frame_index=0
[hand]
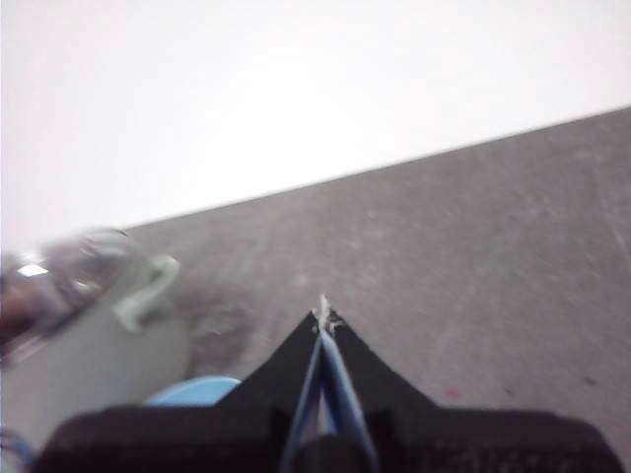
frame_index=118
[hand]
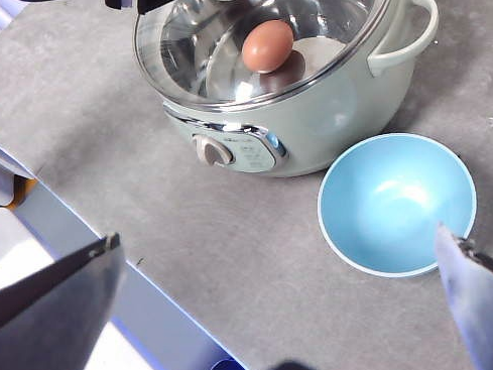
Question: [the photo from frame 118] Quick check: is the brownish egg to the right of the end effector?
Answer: No

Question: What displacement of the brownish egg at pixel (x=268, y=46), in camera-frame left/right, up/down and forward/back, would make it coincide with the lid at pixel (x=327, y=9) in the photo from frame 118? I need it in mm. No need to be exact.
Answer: 60 to the right / 50 up / 45 forward

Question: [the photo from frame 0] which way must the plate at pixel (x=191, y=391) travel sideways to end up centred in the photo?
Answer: right

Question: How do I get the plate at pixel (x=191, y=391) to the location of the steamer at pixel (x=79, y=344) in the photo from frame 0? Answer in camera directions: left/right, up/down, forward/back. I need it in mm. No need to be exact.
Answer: 69 to the left / 41 up / 26 back

